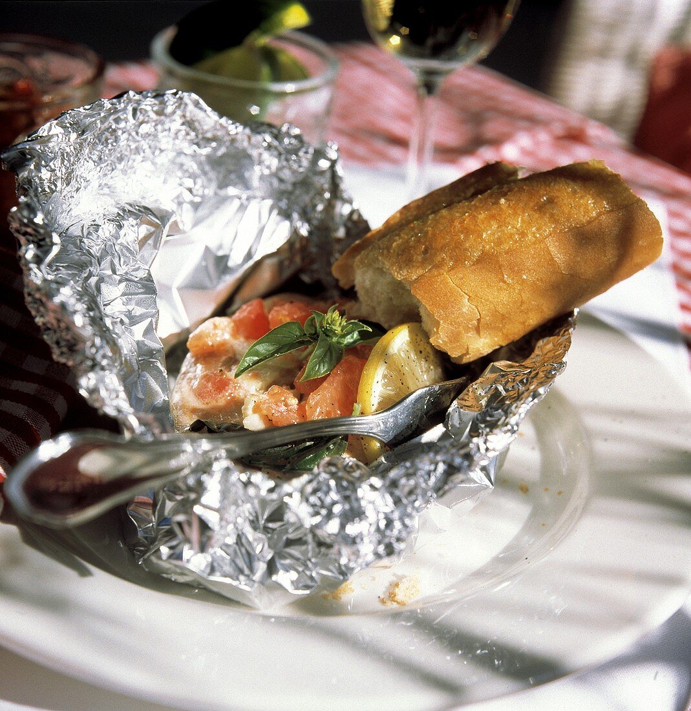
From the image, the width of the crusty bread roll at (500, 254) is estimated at 0.065 m.
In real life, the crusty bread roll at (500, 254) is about 0.121 m long.
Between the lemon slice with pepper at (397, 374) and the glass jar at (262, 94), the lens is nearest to the lemon slice with pepper.
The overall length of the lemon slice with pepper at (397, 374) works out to 0.052 m.
